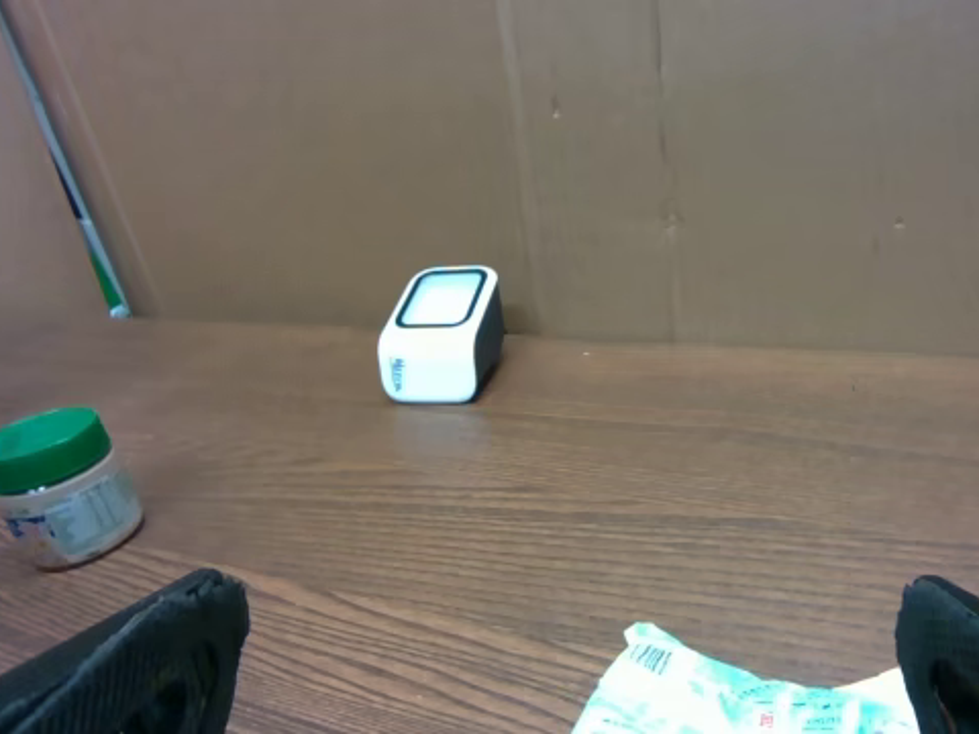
Question: Roughly how long would you say the jar is?
[a] 4 in [b] 2 in [c] 3 in
Answer: [a]

Question: In this image, which is closer: the green packet or the white barcode scanner?
[a] the green packet [b] the white barcode scanner
Answer: [a]

Question: Find the depth of the jar.
[a] 16 in [b] 26 in
Answer: [a]

